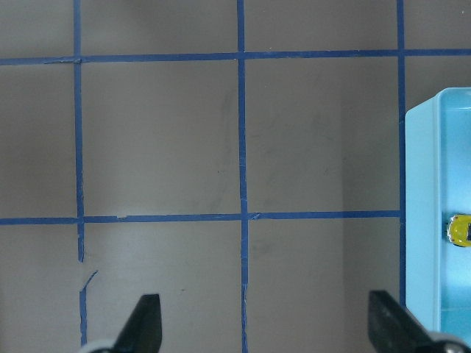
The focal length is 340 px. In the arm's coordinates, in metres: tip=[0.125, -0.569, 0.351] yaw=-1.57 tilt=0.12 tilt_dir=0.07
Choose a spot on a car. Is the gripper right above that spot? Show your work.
Car: pixel (458, 232)
Going straight down, the gripper lands at: (248, 222)
Gap right in the image ~ 0.301 m
Gap up in the image ~ -0.017 m
Image right, in the arm's axes = (cos(yaw), sin(yaw)) = (cos(-1.57), sin(-1.57)) = (0.001, -1.000)
Image up, in the arm's axes = (-sin(yaw), cos(yaw)) = (1.000, 0.001)
Move = gap right * image right + gap up * image up = 0.301 * (0.001, -1.000) + (-0.017) * (1.000, 0.001) = (-0.017, -0.301) m
Goal = tip + move = (0.125, -0.569) + (-0.017, -0.301) = (0.108, -0.870) m
Length of the move = sqrt((-0.017)**2 + (-0.301)**2) = 0.301 m
Lined up (within 0.02 m)? 0.301 >= 0.02, so no
